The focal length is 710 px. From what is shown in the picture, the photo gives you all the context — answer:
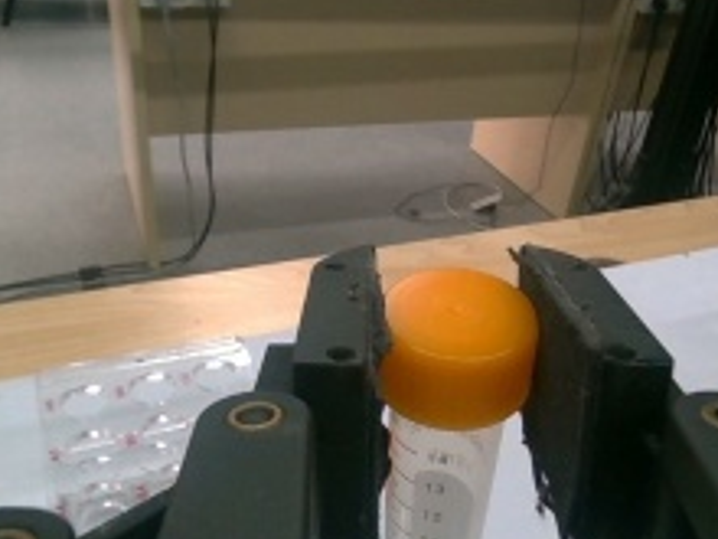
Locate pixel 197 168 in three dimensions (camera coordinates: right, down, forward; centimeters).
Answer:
(-44.6, -27.9, 198.6)

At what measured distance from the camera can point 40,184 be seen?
199.0 cm

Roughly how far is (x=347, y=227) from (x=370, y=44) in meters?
0.52

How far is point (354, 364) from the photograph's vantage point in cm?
7.7

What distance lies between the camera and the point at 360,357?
0.254ft

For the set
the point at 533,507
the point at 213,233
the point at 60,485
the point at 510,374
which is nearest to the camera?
the point at 510,374

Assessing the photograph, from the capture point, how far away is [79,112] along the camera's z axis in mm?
2458

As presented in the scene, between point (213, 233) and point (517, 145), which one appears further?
point (517, 145)

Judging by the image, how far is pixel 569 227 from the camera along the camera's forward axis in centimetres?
59.0

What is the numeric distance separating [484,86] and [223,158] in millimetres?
899

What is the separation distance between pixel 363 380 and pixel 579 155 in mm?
1887

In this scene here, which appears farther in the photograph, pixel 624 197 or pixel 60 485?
pixel 624 197

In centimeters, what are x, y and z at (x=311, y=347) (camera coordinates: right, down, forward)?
(-0.5, 0.9, 8.0)

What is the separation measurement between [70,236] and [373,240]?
754mm

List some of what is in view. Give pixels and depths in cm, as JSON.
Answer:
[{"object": "capped tube", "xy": [435, 458], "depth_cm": 9.8}]

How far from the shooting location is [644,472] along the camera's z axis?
0.08 meters

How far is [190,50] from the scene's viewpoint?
142.4 centimetres

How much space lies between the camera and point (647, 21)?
1715 millimetres
